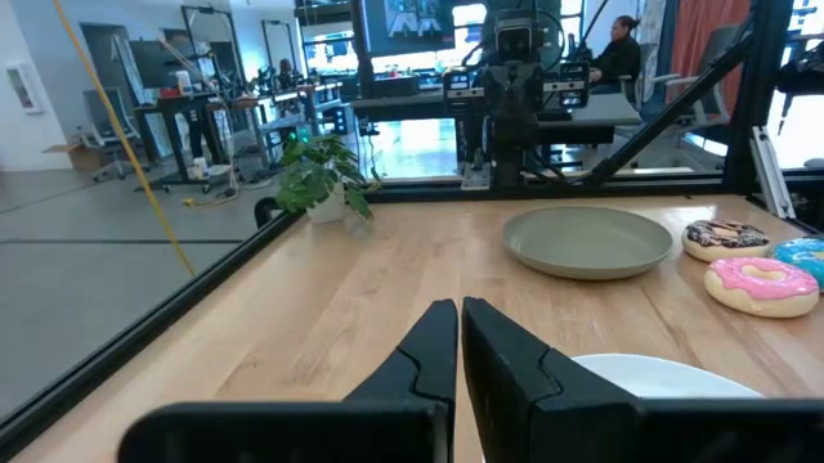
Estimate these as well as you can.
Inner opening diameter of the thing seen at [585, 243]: 18.2 cm
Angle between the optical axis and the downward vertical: 68 deg
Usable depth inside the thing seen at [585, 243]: 2.3 cm
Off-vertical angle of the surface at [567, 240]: 84 deg
